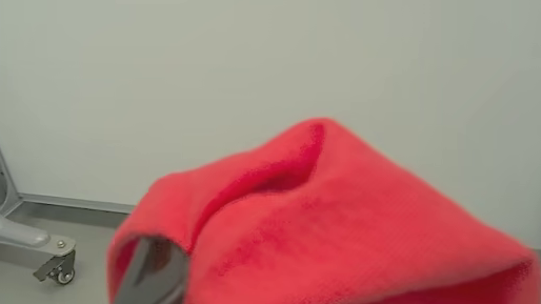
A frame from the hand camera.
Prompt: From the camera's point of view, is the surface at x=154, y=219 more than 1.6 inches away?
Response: Yes.

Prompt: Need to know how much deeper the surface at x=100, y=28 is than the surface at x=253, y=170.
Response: 26 inches.

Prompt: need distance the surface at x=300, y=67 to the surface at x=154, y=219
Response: 25 inches.

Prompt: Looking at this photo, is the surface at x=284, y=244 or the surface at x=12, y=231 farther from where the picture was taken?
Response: The surface at x=12, y=231.

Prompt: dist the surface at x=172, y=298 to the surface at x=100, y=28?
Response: 30 inches.

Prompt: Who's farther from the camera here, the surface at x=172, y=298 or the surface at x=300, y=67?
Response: The surface at x=300, y=67.

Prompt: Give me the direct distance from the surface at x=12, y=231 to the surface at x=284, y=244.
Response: 36 inches.

